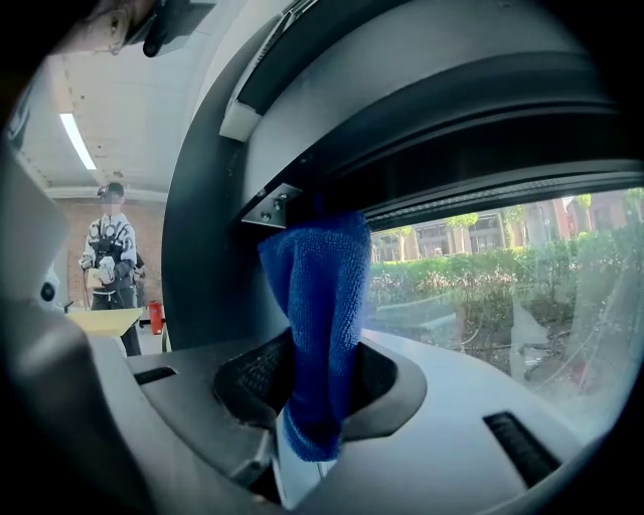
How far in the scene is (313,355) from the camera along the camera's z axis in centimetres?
7.7

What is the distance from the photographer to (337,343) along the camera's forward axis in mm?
72

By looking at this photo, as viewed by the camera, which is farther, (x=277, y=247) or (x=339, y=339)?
(x=277, y=247)

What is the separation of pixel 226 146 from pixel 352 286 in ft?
0.503

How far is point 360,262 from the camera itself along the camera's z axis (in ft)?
0.258

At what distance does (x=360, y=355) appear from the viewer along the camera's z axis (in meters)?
0.073

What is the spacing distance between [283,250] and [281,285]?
2.2 centimetres

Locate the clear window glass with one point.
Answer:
[483, 293]

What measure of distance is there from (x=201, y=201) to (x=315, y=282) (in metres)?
0.110

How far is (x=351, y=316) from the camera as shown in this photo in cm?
7.4

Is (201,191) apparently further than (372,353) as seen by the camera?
Yes

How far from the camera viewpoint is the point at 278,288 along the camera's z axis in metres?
0.095

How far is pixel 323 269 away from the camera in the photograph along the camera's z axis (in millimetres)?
81

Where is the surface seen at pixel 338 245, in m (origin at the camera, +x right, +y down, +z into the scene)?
(0.008, -0.005, 0.080)

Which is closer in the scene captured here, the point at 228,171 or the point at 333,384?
the point at 333,384

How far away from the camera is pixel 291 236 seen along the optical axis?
0.089 metres

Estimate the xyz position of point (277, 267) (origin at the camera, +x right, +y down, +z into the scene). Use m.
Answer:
(-0.029, 0.008, 0.094)

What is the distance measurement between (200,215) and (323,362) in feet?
0.447
